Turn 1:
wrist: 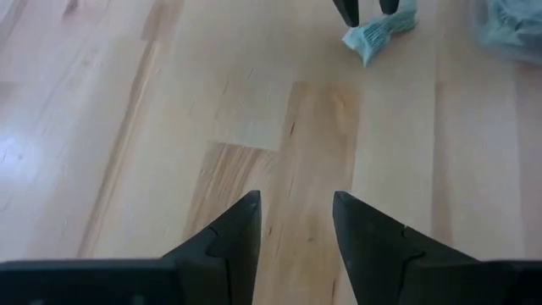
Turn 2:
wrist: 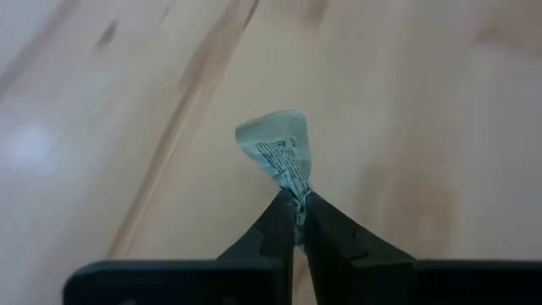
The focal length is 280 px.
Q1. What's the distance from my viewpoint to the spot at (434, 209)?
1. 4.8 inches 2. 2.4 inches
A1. 1

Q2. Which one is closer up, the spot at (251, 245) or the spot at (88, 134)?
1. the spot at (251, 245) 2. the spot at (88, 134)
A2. 1

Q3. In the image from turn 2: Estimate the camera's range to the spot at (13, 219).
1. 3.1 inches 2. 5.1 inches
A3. 2

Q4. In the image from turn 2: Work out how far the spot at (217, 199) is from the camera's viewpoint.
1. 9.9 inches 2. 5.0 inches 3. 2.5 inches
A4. 2

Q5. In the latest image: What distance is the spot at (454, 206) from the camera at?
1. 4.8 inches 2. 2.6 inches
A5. 1

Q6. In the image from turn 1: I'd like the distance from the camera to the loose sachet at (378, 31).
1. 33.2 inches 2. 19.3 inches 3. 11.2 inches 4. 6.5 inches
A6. 4

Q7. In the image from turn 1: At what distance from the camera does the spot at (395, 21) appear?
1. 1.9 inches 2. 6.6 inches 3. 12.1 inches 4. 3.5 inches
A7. 2

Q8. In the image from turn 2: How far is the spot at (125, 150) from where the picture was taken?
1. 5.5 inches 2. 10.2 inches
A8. 1

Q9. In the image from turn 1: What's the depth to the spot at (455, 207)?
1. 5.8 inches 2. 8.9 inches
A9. 1

